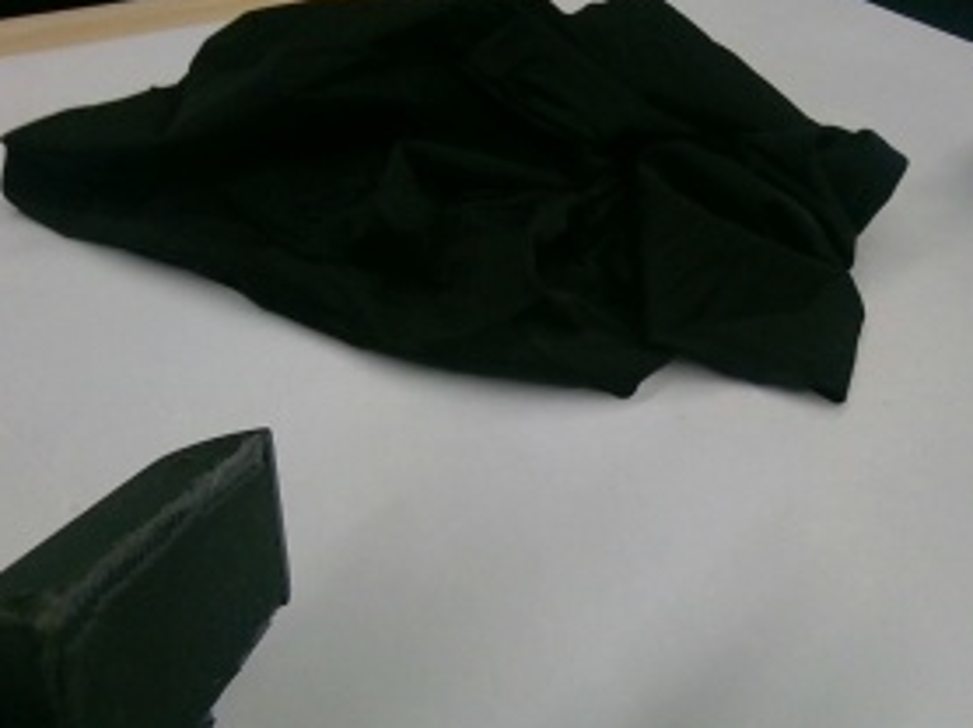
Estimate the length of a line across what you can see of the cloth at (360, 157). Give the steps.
Actual size ≈ 28.6 cm
Endpoints: (54, 115), (862, 227)
Size in the image = √((862 - 54)² + (227 - 115)²) = 816 px
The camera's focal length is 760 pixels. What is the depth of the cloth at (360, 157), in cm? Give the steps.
Distance = focal length × actual size / size in the image = 760 × 28.6 / 816 = 26.6 cm
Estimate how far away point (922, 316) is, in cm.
29.2
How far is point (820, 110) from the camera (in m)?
0.41
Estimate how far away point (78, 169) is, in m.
0.25
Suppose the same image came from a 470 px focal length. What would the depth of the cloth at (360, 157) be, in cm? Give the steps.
Distance = focal length × actual size / size in the image = 470 × 28.6 / 816 = 16.5 cm
